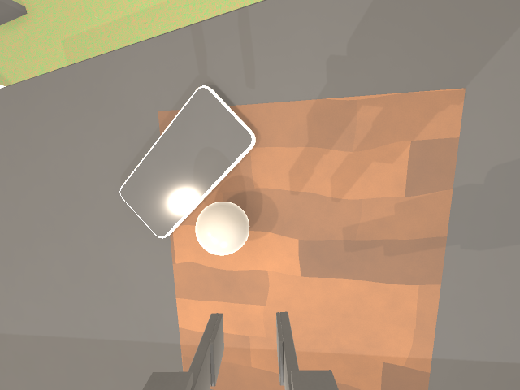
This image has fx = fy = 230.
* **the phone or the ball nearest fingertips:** The ball.
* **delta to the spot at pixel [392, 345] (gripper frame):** Right by 0.13 m, down by 0.07 m and forward by 0.09 m.
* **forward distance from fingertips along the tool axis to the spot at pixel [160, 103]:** 0.11 m.
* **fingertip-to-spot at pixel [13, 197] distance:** 0.37 m.
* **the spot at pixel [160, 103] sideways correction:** Left by 0.10 m.
